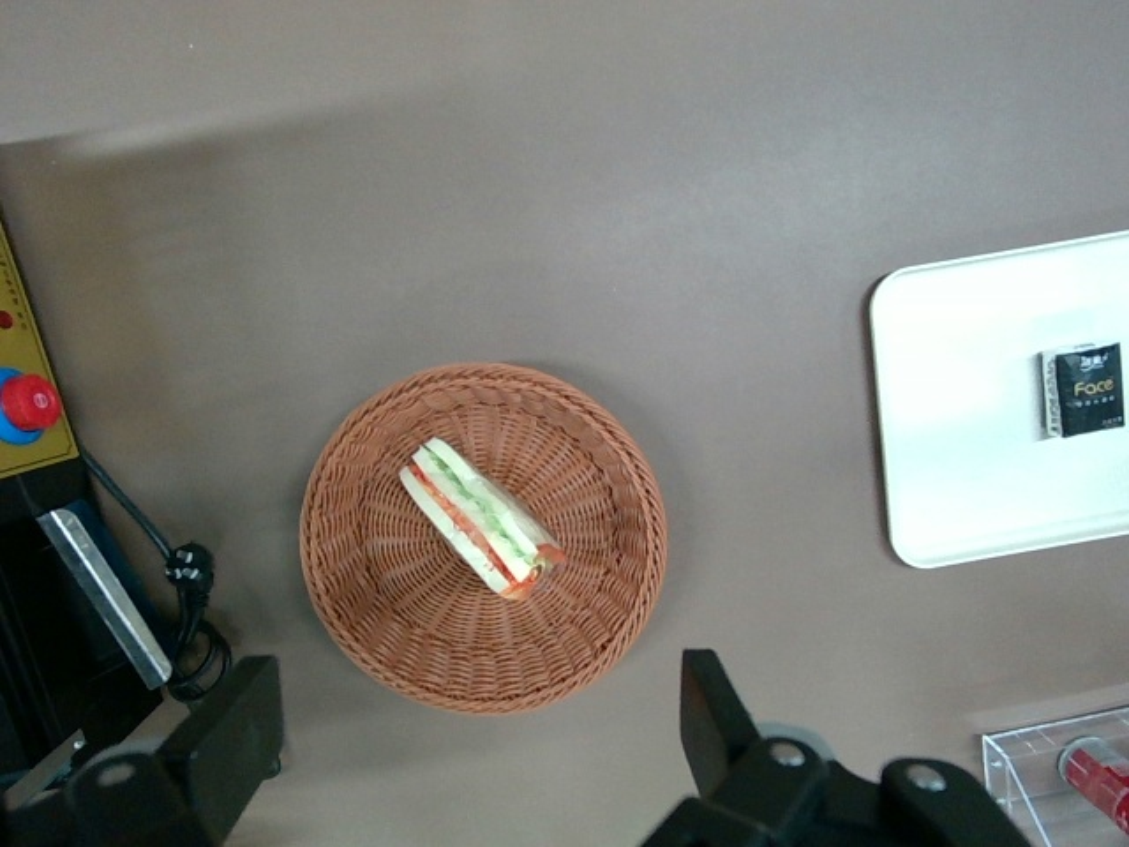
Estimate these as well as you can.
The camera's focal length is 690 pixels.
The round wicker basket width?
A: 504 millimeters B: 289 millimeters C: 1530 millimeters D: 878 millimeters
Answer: B
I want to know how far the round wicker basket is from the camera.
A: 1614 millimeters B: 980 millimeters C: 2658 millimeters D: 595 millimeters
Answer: D
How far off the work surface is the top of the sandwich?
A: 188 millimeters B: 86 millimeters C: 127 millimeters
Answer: C
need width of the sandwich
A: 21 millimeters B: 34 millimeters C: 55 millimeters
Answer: C
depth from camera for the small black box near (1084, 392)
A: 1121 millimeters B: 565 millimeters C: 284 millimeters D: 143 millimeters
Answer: B
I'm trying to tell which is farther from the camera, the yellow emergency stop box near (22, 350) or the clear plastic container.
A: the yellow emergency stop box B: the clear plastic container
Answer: B
